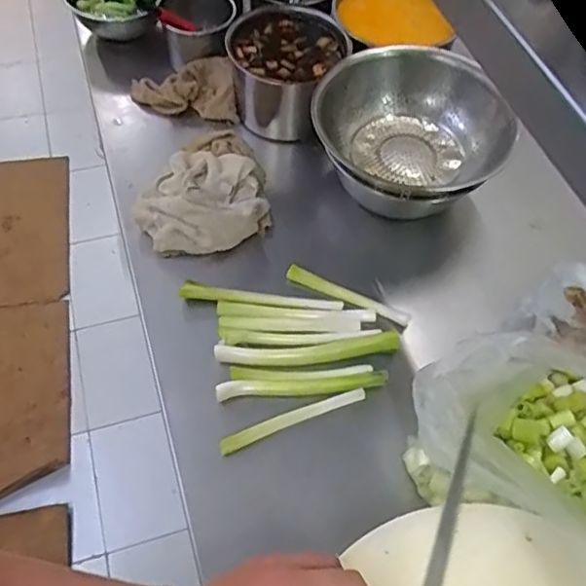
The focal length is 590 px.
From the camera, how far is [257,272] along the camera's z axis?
2.659 ft

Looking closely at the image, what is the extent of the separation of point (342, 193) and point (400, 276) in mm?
150

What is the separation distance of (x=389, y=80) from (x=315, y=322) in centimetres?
35.9

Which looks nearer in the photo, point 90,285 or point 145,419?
point 145,419

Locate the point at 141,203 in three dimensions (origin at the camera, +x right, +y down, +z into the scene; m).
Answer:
(-0.200, -0.117, 0.784)

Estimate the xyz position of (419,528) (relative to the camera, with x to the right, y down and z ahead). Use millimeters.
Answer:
(108, 201, 507)

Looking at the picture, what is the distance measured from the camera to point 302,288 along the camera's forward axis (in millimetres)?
753

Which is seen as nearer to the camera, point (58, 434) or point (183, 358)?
point (183, 358)

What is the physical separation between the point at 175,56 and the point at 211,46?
0.209ft

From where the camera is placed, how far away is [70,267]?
1745 mm

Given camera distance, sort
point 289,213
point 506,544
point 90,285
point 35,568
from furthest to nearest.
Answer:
1. point 90,285
2. point 289,213
3. point 506,544
4. point 35,568

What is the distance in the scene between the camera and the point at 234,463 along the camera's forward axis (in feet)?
2.141

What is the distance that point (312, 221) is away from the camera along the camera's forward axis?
0.884 meters

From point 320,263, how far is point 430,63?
1.028ft

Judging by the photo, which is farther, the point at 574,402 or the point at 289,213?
the point at 289,213

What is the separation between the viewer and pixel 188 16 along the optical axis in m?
0.960

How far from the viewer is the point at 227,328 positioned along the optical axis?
71.0 cm

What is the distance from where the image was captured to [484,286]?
2.758 feet

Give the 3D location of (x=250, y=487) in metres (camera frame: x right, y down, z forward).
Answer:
(-0.047, 0.216, 0.662)

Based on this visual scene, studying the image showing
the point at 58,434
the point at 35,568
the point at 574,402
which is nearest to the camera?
the point at 35,568

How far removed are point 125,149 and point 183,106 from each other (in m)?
0.110

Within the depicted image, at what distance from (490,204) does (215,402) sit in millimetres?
444

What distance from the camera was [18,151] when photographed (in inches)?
80.75
